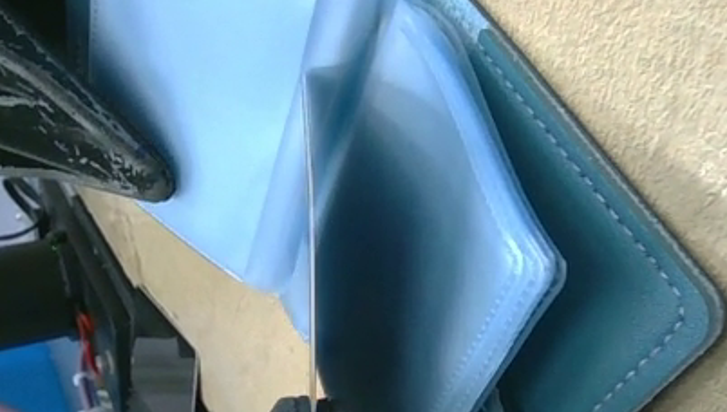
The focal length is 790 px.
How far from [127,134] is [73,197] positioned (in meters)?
0.35

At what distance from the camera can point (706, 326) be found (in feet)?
0.32

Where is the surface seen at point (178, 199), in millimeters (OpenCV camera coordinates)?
(-45, -1, 191)

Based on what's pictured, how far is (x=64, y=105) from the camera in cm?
17.4

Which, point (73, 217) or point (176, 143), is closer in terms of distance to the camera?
point (176, 143)

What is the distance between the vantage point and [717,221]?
0.10m

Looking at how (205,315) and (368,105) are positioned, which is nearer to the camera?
(368,105)

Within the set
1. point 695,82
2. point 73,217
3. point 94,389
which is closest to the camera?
point 695,82

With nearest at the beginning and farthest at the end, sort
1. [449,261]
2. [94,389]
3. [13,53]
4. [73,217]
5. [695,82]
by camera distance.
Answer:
[695,82] → [449,261] → [13,53] → [73,217] → [94,389]

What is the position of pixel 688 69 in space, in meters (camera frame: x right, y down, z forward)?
(0.039, -0.016, 0.099)

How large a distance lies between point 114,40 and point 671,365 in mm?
134

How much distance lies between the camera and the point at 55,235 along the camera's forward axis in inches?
18.85

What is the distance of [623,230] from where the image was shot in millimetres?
106

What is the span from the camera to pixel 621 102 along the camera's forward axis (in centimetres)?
10.9

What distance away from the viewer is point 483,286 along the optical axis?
0.12m

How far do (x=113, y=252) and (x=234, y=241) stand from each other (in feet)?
0.88

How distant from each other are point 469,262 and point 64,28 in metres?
0.12

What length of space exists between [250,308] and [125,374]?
18.9 cm

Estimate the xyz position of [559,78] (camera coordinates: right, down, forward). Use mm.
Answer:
(28, -18, 118)

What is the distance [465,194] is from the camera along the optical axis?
12.0 centimetres

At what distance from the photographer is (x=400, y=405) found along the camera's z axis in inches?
5.40

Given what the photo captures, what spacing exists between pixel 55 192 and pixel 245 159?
1.285 feet

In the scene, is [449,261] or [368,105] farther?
[368,105]
